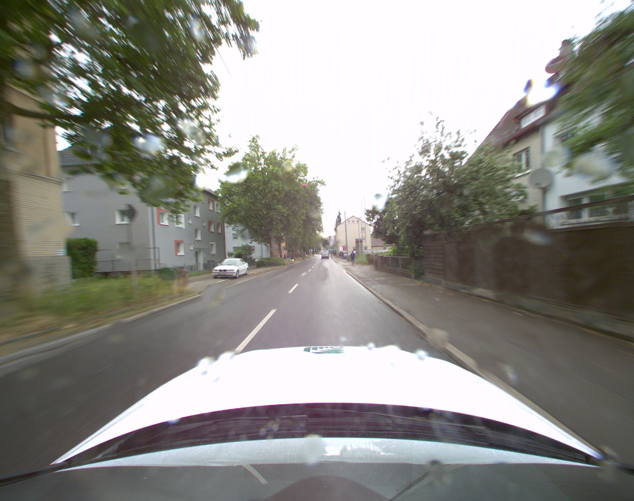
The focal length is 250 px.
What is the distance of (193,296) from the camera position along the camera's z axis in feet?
29.4

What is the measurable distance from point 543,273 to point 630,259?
1459 millimetres

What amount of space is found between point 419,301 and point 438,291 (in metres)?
1.80

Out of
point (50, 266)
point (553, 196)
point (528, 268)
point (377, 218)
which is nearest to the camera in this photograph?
point (528, 268)

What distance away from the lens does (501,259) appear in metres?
6.01

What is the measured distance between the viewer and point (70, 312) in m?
5.47

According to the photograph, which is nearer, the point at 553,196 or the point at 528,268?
the point at 528,268

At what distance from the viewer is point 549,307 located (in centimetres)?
465

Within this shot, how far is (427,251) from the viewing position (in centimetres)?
1029

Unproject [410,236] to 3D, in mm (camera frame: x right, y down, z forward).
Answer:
(4374, -660, 11480)

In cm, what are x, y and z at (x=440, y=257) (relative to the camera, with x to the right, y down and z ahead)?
(466, 26, 921)

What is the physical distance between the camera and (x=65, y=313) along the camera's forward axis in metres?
5.38

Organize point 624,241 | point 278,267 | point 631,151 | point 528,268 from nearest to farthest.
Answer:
point 624,241 → point 631,151 → point 528,268 → point 278,267

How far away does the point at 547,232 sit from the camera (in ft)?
15.3

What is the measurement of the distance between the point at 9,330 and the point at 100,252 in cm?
2074

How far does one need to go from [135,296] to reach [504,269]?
991 cm

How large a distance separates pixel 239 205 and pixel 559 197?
24776 mm

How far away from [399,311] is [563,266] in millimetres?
3236

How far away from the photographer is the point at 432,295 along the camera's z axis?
7475 millimetres

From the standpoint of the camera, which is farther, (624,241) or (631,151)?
(631,151)

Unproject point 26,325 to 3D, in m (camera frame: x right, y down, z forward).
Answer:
(-5.50, 1.41, 4.75)

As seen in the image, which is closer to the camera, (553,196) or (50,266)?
(50,266)

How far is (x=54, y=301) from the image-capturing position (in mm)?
5655
